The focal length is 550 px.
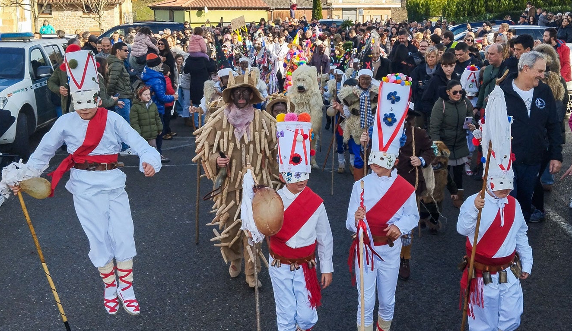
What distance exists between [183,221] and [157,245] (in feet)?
2.81

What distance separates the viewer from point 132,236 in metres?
4.50

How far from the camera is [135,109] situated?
9.20m

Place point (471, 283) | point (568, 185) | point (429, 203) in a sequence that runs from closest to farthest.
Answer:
point (471, 283) < point (429, 203) < point (568, 185)

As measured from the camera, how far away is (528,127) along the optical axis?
568cm

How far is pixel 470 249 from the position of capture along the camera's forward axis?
4.03 meters

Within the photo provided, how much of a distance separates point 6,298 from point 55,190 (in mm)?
3725

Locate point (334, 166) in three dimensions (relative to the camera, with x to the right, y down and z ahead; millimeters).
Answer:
(894, 16, 10152)

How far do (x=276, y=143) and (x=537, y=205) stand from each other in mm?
3789

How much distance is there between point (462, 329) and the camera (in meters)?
4.02

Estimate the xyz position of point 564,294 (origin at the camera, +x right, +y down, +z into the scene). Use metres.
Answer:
(2.60, 1.21, 5.14)

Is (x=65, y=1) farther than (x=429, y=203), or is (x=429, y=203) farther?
(x=65, y=1)

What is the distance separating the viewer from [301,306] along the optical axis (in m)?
3.86

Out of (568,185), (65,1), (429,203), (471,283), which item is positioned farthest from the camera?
(65,1)

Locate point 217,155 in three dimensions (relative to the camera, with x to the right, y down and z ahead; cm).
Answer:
(-64, -10, 519)

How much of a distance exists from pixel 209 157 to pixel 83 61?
1.42 metres

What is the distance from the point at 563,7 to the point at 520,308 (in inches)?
1418

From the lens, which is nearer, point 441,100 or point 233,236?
point 233,236

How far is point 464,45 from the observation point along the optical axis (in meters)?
9.73

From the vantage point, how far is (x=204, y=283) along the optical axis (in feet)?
18.0

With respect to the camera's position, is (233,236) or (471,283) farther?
(233,236)

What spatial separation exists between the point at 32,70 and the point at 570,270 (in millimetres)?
9863

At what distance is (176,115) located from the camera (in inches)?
599
